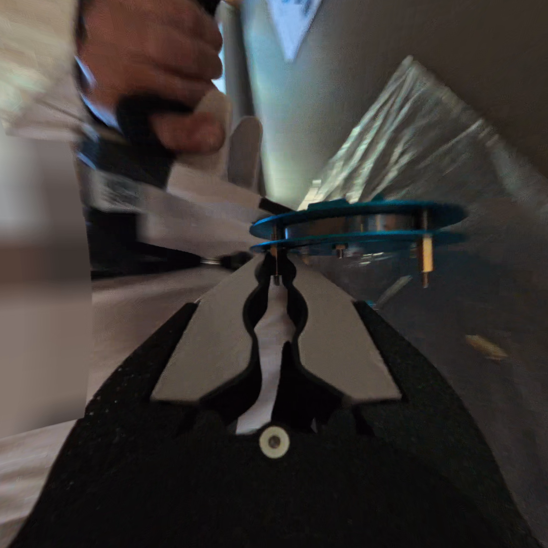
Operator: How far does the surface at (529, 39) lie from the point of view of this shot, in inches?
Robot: 5.5
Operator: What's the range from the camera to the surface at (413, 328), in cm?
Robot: 17.6
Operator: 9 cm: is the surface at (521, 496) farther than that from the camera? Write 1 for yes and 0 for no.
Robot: 1
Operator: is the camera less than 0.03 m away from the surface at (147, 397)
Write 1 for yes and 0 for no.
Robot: 0
